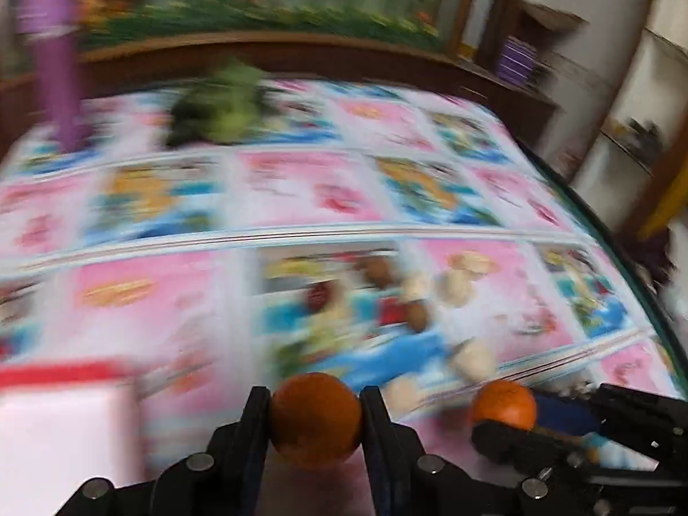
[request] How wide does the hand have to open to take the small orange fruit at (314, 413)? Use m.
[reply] 0.028 m
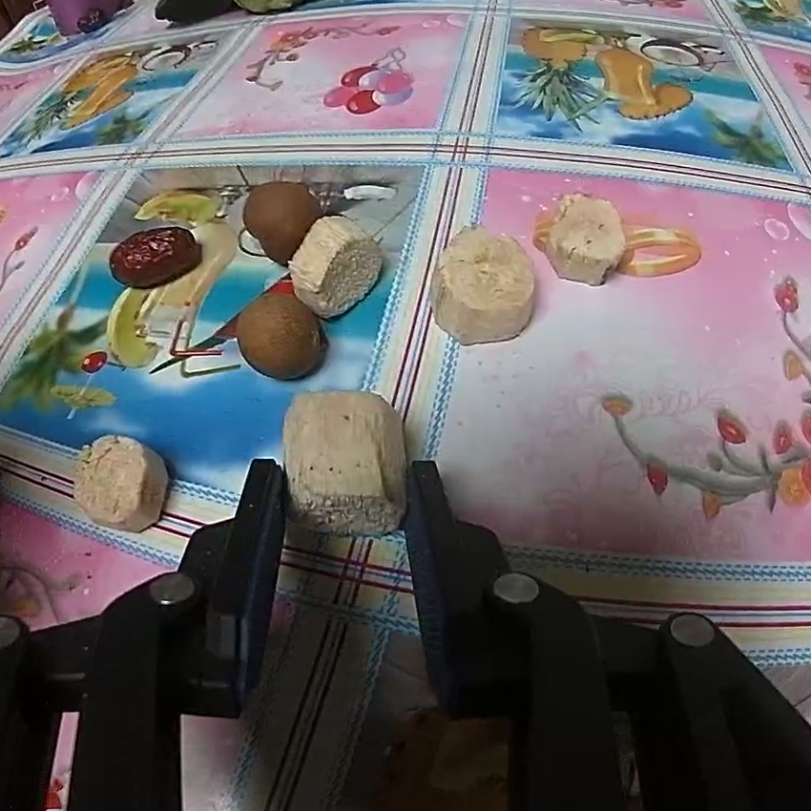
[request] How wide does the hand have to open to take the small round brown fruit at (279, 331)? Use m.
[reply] 0.024 m
